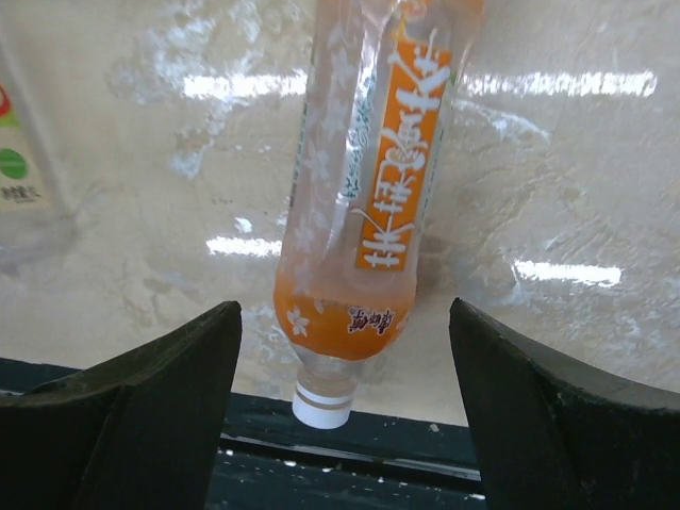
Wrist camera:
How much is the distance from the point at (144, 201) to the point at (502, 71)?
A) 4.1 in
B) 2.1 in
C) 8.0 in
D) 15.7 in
C
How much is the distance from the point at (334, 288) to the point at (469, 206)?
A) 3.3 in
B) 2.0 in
A
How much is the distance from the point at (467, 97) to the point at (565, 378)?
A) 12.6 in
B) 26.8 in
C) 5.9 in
C
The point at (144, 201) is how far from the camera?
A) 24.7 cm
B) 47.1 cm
A
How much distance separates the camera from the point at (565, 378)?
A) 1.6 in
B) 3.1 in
B
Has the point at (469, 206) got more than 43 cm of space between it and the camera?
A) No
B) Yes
A
